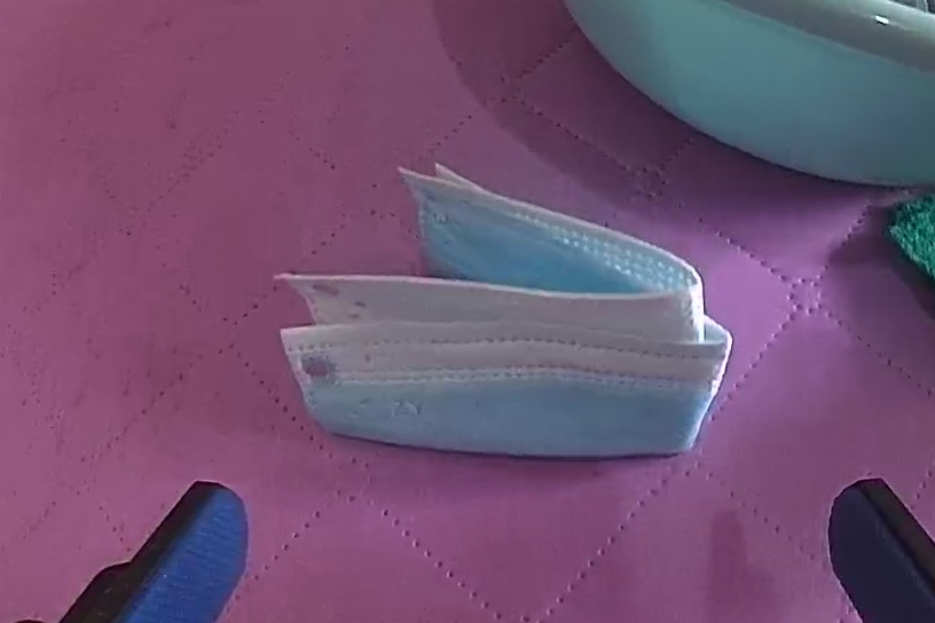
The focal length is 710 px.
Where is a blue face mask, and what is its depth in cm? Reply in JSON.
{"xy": [554, 333], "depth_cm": 13.7}
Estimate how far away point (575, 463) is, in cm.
17.2
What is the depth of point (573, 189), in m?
0.212
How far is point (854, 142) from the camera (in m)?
0.176
